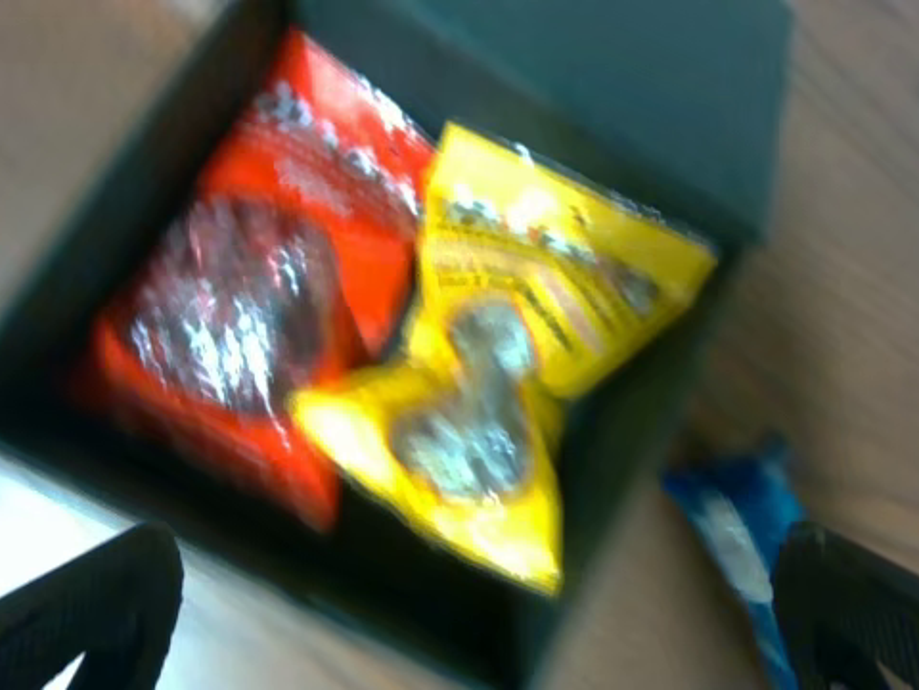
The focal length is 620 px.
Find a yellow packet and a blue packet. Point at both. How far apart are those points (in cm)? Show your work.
Yellow packet: at (560, 276), depth ~ 23.1 cm
Blue packet: at (734, 497), depth ~ 26.8 cm
Offset in the image plane ~ 12.2 cm
Depth offset = 26.8 - 23.1 = 3.7 cm
Total distance = sqrt(offset in the image plane**2 + depth offset**2) = sqrt(12.2**2 + 3.7**2) = 12.7 cm
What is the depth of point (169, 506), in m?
0.213
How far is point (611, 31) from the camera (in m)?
0.226
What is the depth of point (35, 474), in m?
0.177
